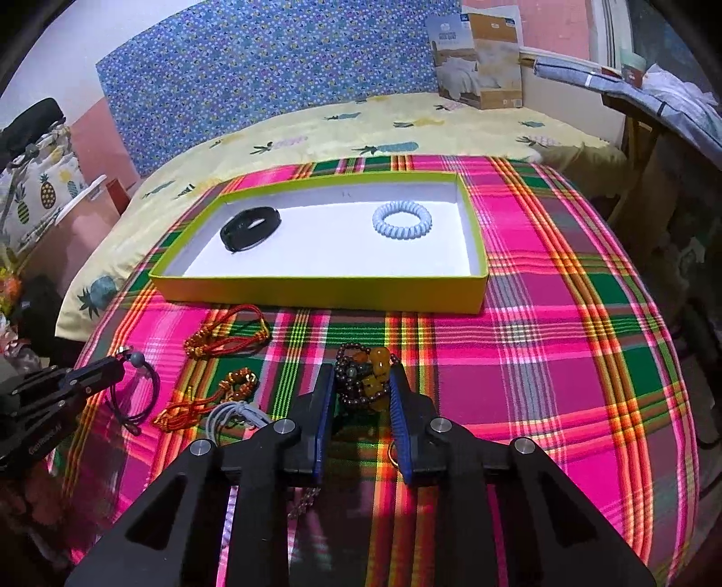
The distance between the lens and the yellow-green box seen at (x=316, y=293) is 0.175 meters.
The distance between the lens and pixel (x=334, y=490) is 0.113 meters.
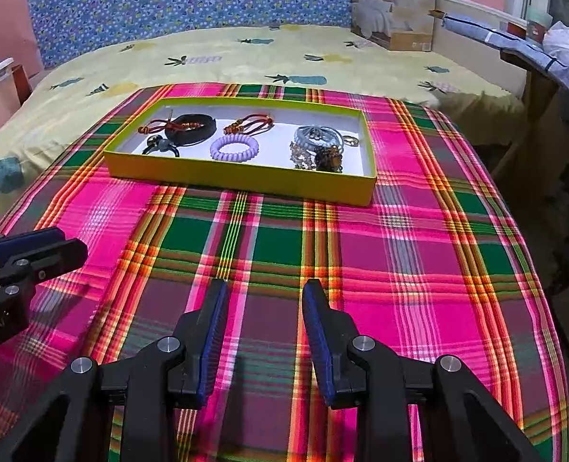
The distance between the lens and the pink plaid cloth seen at (x=399, y=257) is 0.228 meters.
The distance between the lens and pixel (x=502, y=322) is 0.182 meters.
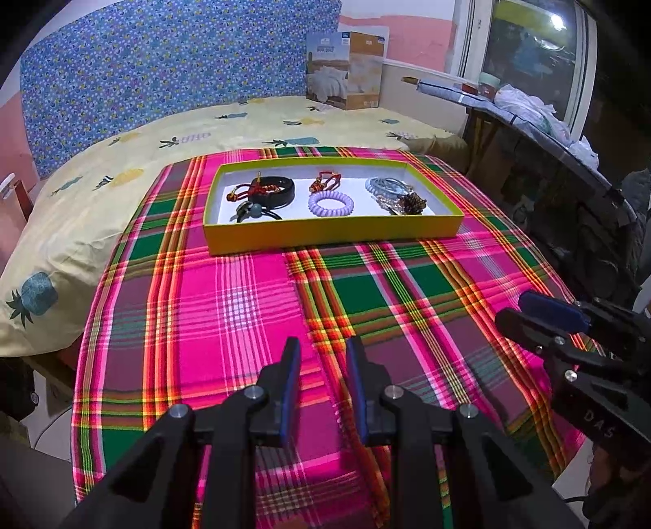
The distance between the lens and the grey bead seen at (x=254, y=212) is 0.253 meters.
The distance between the lens and the bedding package box seen at (x=346, y=69) is 1.012 meters.
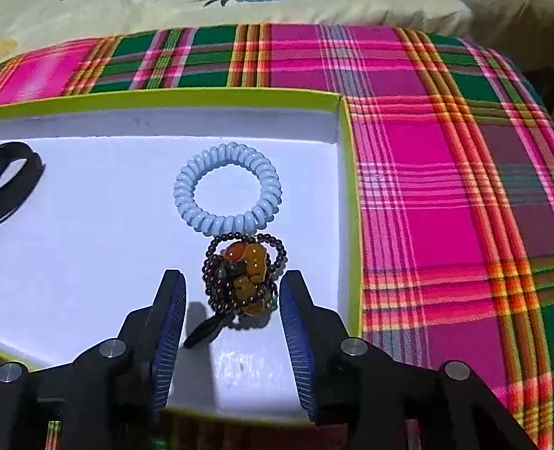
The distance between the lens and the amber pendant seen at (x=244, y=281) is 0.129 meters.
The distance between the lens and the plaid cloth seen at (x=460, y=176) is 0.180 meters.
